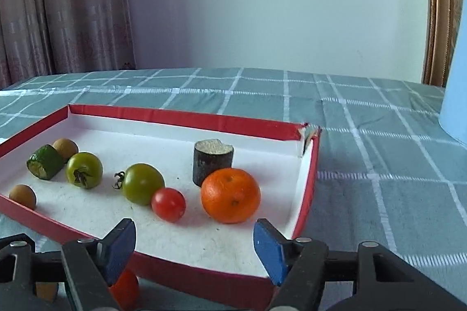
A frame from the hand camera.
(1) In this photo, which edge of the dark stub faces toward the green tomato at 142,184: left or right?
Solution: left
(2) Camera's view: is leftward or rightward the way to push the dark stub so it ends up touching the green tomato at 142,184?
Solution: leftward
